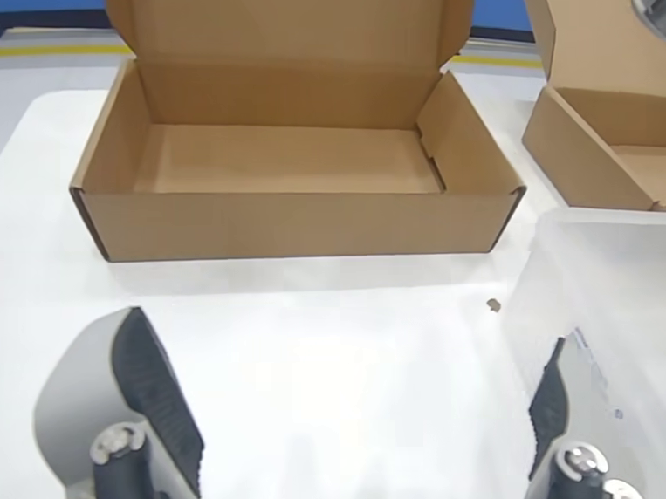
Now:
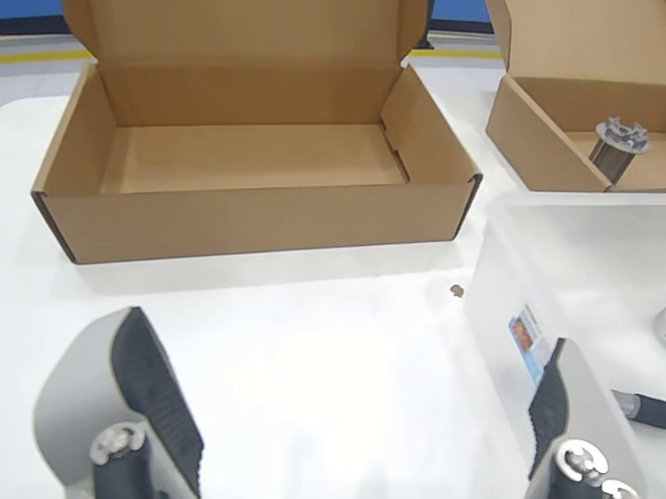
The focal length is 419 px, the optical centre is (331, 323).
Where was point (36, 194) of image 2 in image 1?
[74, 189]
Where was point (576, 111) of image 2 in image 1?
[616, 124]
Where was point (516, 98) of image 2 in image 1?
[558, 109]
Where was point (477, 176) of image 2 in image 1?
[521, 189]
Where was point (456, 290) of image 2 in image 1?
[493, 304]
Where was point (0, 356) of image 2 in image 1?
[29, 352]
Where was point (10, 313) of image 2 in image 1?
[40, 308]
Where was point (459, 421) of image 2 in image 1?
[495, 442]
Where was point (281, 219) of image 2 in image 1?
[317, 224]
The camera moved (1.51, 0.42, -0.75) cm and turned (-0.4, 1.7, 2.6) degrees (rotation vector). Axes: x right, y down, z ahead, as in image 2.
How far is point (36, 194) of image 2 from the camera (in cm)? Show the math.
Match in image 1: (74, 189)
Lens distortion: too large to triangulate
Depth ≈ 26.1 cm
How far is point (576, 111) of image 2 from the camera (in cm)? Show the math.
Match in image 1: (616, 124)
Lens distortion: too large to triangulate
Depth ≈ 50.0 cm
